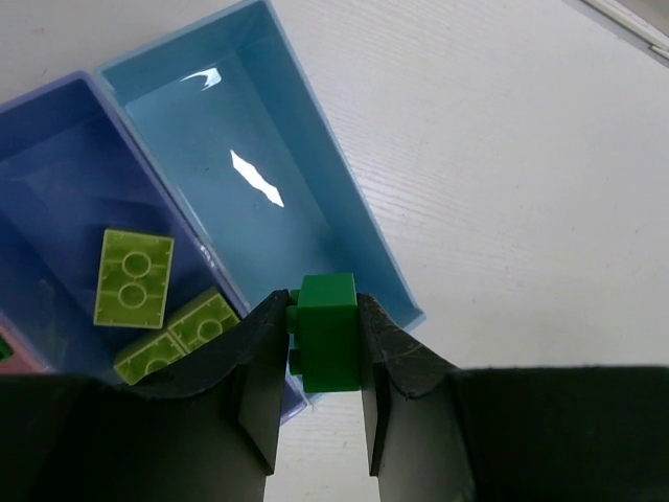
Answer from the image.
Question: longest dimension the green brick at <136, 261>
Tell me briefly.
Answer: About 47 millimetres.

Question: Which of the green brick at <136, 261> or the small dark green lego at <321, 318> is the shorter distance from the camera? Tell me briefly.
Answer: The small dark green lego, it seems.

